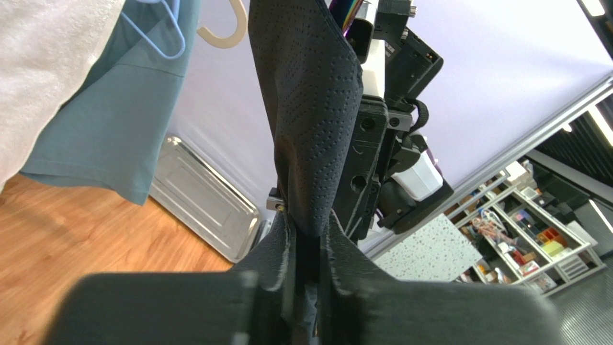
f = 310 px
**In screen terms, is the white towel at (56, 31) up or down from the grey-blue garment at (98, 143)?
a: down
b: up**
b

**Would you say the gripper sits to the left of the white towel at (56, 31)?
a: Yes
b: No**
b

**From the camera's view, does the gripper sit left or right of the grey-blue garment at (98, 143)?
a: left
b: right**
b

